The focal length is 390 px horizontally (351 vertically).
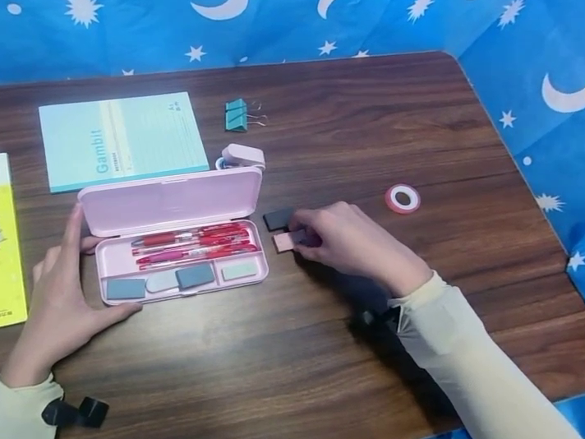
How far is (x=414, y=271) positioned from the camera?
0.43 meters

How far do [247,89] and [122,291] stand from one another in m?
0.39

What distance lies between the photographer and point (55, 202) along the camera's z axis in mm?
457

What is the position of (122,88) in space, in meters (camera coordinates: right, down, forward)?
(-0.248, -0.216, 0.548)

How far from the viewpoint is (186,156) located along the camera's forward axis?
0.53 m

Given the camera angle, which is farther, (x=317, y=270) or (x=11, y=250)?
(x=317, y=270)

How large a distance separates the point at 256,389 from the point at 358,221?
0.24 meters

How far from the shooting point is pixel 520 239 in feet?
2.08

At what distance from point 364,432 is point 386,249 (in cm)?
23.6

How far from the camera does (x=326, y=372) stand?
0.48 metres

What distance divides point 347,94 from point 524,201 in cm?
31.7

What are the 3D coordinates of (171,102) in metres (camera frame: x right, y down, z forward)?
(-0.174, -0.189, 0.552)

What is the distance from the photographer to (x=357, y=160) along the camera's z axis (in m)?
0.61

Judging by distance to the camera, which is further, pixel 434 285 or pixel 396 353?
pixel 396 353

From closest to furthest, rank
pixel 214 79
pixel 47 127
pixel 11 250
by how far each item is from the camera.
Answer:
pixel 11 250 → pixel 47 127 → pixel 214 79

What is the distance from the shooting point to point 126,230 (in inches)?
17.52

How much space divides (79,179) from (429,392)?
1.697 ft

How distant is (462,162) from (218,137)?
1.223 ft

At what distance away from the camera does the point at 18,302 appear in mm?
390

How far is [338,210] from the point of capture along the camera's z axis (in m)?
0.46

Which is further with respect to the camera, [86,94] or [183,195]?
[86,94]

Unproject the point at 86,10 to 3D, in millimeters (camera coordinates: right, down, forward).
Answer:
(-245, -281, 440)

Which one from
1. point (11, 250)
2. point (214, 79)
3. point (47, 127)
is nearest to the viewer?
point (11, 250)
